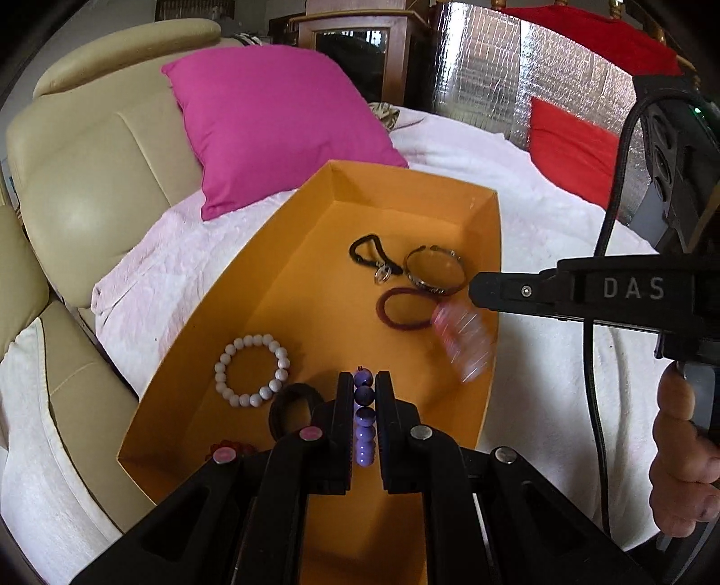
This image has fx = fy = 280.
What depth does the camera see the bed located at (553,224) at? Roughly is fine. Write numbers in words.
Thirty-eight centimetres.
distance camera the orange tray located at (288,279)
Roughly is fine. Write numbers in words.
Twenty-six centimetres.
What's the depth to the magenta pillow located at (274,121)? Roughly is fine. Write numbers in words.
Thirty-two centimetres.
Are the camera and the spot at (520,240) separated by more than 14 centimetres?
Yes.
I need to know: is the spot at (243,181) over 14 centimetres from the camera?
Yes.
